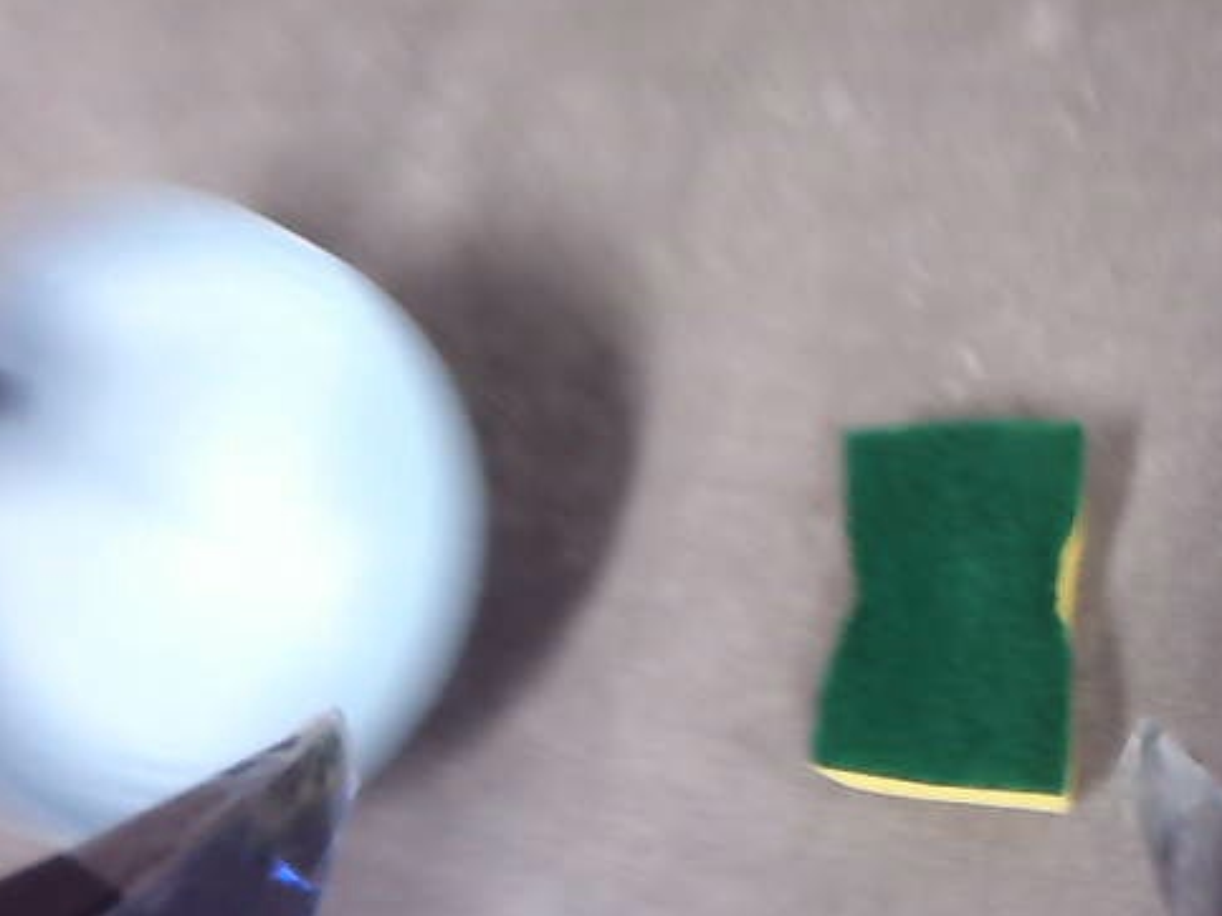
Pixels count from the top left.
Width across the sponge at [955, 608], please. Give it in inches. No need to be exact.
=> 2 in
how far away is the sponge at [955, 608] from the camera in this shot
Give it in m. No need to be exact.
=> 0.30 m
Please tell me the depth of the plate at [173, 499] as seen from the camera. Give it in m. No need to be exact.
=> 0.40 m
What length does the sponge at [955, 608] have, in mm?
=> 102 mm
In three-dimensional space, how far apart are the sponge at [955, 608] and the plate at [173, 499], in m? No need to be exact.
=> 0.28 m
